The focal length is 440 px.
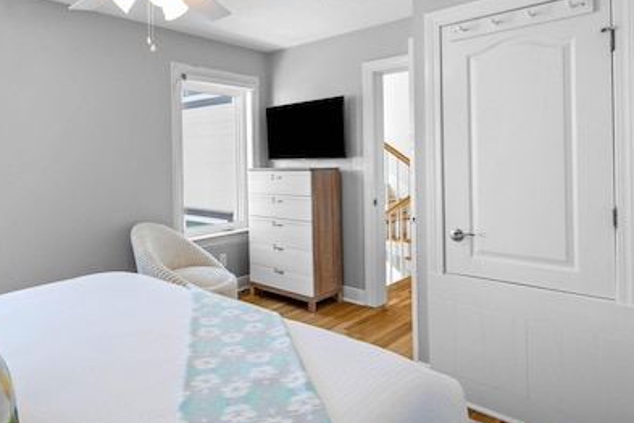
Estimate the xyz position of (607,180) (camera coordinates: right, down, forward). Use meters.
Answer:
(1.26, -0.15, 2.09)

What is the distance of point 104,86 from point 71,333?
2.29 meters

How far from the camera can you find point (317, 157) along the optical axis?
14.0ft

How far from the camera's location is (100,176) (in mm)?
3228

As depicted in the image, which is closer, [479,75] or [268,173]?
[479,75]

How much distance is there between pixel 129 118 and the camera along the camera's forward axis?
11.1 feet

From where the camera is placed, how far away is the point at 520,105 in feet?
7.39

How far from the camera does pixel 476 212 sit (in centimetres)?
244

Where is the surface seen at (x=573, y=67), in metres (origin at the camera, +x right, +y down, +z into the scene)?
(1.16, -0.67, 2.11)

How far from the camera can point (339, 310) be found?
4072 mm

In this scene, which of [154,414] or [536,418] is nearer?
[154,414]

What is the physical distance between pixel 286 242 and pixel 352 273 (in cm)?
70

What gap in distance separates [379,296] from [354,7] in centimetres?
253

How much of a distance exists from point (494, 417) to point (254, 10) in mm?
3048

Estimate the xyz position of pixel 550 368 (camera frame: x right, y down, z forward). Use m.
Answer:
(1.08, 0.73, 2.31)

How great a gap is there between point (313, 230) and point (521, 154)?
2.03m

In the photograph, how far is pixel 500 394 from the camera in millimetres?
2465

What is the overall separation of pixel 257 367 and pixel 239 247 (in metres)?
3.18

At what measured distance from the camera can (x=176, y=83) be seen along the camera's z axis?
370 cm

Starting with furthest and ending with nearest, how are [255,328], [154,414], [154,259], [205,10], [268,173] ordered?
[268,173] > [154,259] > [205,10] > [255,328] > [154,414]

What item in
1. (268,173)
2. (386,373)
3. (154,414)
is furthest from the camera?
(268,173)

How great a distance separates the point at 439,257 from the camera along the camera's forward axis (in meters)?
2.59

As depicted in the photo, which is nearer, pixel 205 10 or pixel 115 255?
pixel 205 10
